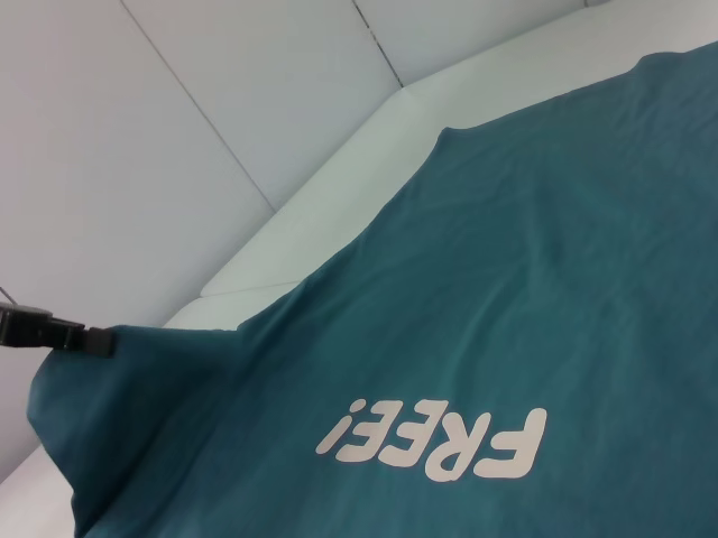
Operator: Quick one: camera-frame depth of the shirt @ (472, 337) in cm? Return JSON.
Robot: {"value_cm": 47.7}
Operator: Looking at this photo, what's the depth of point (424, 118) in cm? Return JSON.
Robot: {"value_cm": 103.4}
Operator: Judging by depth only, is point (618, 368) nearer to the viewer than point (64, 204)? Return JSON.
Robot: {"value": true}
